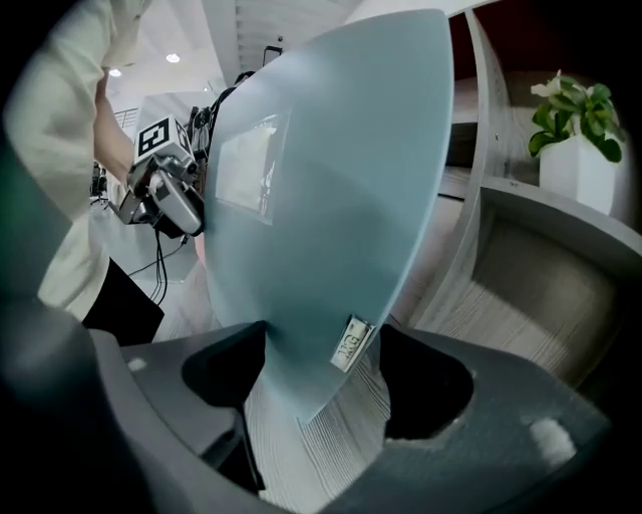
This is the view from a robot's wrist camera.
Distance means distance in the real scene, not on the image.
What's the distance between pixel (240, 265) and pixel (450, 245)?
180 millimetres.
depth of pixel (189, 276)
290 millimetres.
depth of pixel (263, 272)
86 millimetres.
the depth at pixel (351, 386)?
167 millimetres.
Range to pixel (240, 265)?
100 millimetres.
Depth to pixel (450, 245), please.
116 millimetres.
